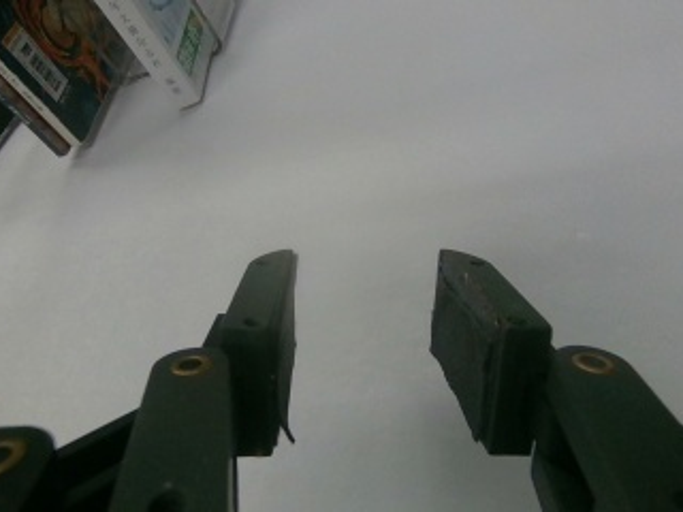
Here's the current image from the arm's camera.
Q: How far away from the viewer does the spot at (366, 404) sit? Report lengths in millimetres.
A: around 143 millimetres
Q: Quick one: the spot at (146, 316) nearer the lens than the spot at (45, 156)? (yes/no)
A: yes
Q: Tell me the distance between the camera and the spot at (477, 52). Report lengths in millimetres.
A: around 203 millimetres
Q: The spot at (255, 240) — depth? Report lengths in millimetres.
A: around 195 millimetres
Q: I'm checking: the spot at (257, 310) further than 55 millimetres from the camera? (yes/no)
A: yes
